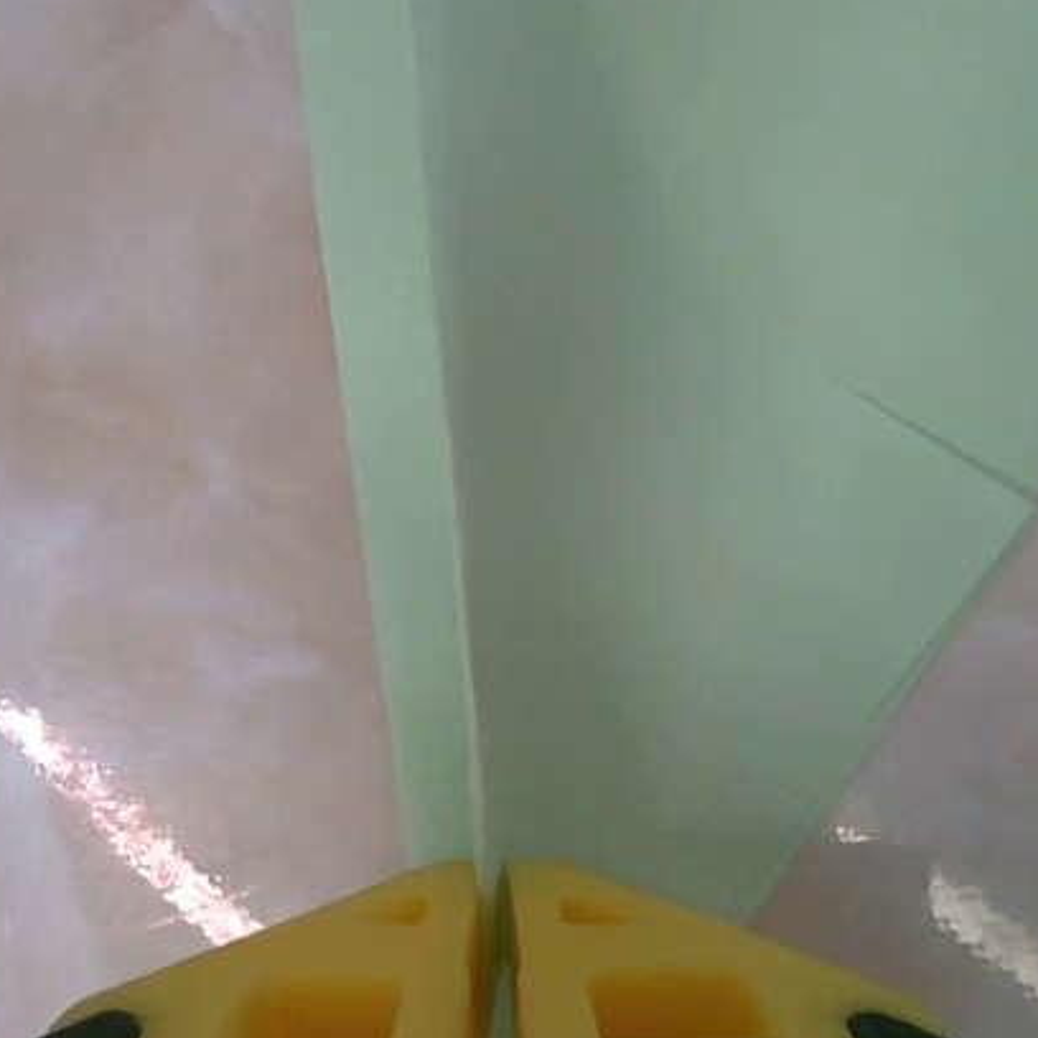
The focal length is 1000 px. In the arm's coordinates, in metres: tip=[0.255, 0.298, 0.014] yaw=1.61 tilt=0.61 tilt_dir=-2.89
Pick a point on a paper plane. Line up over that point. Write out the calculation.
Paper plane: pixel (749, 291)
Going straight down, the gripper lands at: (508, 895)
Offset right in the image ≈ 0.024 m
Offset up in the image ≈ 0.059 m
Image right, in the arm's axes = (cos(yaw), sin(yaw)) = (cos(1.61), sin(1.61)) = (-0.039, 0.999)
Image up, in the arm's axes = (-sin(yaw), cos(yaw)) = (-0.999, -0.039)
Move = offset right * image right + offset up * image up = 0.024 * (-0.039, 0.999) + 0.059 * (-0.999, -0.039) = (-0.060, 0.022) m
Target = tip + move = (0.255, 0.298) + (-0.060, 0.022) = (0.195, 0.320) m
Length of the move = sqrt((-0.060)^2 + 0.022^2) = 0.064 m
Already lined up (within 0.02 m)? 0.064 >= 0.02, so no
